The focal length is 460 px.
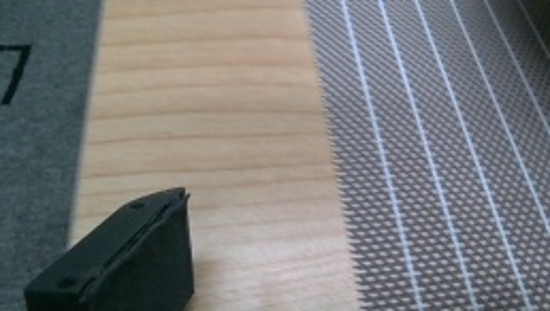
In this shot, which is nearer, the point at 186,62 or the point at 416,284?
the point at 416,284

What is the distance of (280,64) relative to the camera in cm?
14.2

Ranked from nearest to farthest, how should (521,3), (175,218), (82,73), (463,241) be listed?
(175,218) → (463,241) → (521,3) → (82,73)

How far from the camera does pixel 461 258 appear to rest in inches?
4.16

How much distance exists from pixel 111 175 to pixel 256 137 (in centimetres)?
3.7

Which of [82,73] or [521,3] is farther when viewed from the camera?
[82,73]

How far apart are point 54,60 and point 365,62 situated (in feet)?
3.37

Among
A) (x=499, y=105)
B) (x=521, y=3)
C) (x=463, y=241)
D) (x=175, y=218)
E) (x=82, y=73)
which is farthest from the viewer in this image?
(x=82, y=73)

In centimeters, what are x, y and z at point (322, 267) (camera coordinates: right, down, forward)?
(1.1, 2.6, 10.7)

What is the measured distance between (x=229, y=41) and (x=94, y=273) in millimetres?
98

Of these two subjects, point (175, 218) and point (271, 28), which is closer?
point (175, 218)

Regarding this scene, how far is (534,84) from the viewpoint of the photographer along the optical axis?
0.447ft

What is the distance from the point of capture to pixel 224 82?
0.14 m

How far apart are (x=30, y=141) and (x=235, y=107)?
0.90 metres

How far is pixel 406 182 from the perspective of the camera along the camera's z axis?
118mm

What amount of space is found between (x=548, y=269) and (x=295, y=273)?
62 millimetres

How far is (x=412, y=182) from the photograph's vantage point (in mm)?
118

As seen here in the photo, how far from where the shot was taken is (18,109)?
967mm

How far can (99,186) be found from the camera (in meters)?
0.12

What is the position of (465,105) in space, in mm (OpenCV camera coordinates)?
(57, -15, 132)

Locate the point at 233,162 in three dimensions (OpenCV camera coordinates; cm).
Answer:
(-1.0, 0.2, 12.4)

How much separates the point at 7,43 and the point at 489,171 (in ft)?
3.77

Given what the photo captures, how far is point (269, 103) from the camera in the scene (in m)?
0.13
